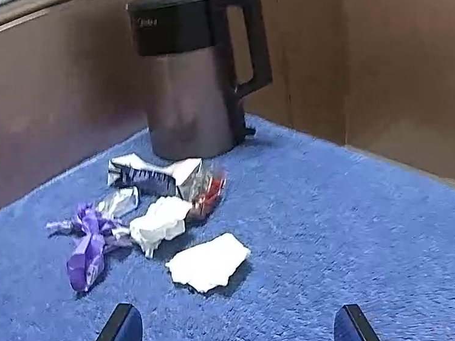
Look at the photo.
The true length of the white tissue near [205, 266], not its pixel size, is 7.8 centimeters.
